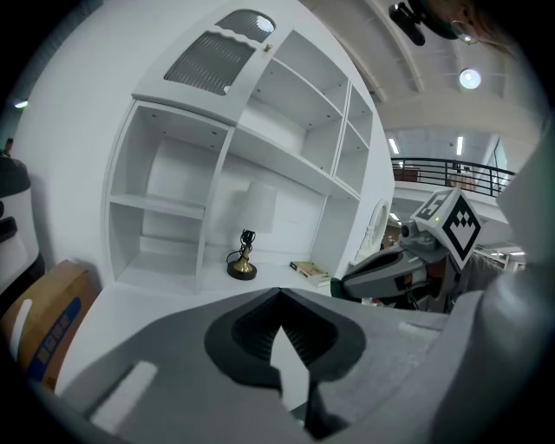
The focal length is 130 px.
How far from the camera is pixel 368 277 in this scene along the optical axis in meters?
0.135

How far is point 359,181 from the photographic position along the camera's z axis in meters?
0.659

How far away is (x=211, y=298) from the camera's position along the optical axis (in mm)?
350

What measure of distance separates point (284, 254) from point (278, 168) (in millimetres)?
486

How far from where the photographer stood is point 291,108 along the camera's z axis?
0.512 meters

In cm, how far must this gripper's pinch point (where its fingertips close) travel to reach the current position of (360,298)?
11.6

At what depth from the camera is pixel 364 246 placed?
1.373 metres

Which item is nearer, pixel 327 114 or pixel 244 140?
pixel 244 140

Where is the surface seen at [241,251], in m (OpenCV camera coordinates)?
(-0.158, 0.119, 0.538)

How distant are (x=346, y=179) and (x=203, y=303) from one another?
911mm

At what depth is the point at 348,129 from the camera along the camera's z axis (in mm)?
529

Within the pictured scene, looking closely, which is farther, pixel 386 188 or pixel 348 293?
pixel 386 188

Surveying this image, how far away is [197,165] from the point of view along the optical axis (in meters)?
0.458

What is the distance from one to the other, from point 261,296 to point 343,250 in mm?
721

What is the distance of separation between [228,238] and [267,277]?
0.865 ft

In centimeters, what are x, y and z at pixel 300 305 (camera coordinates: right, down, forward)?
(1.5, 5.6, 8.0)

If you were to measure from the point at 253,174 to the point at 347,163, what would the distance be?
1.941 ft

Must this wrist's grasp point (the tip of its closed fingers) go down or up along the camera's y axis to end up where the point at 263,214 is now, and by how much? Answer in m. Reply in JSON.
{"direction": "up", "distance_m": 0.087}

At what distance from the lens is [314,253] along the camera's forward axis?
2.854 feet

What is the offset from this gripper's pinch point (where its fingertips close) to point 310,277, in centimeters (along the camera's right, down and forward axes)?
(16.1, 23.4, 55.9)

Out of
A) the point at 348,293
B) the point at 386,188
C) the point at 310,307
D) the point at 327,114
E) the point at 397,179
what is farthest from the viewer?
the point at 397,179

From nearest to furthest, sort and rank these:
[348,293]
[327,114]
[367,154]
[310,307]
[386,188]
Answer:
[310,307]
[348,293]
[327,114]
[367,154]
[386,188]

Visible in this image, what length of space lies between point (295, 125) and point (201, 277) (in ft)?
2.799

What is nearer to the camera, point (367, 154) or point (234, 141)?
point (234, 141)

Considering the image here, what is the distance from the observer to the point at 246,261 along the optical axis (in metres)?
0.540

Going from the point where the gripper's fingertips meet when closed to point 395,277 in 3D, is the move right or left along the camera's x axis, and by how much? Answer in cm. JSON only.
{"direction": "right", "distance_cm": 11.9}

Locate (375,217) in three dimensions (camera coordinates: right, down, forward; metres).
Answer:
(1.135, -0.080, 1.344)
